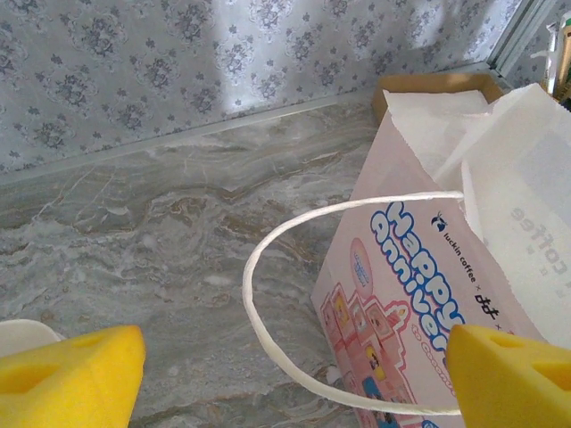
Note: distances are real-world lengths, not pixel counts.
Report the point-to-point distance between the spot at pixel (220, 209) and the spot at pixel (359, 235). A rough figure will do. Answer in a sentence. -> The actual distance between the spot at pixel (220, 209) and the spot at pixel (359, 235) is close to 0.30 metres.
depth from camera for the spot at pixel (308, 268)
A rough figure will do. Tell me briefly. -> The spot at pixel (308, 268) sits 0.46 metres from the camera.
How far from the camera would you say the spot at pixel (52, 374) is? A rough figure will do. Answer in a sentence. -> In this image, the depth of the spot at pixel (52, 374) is roughly 0.07 metres.
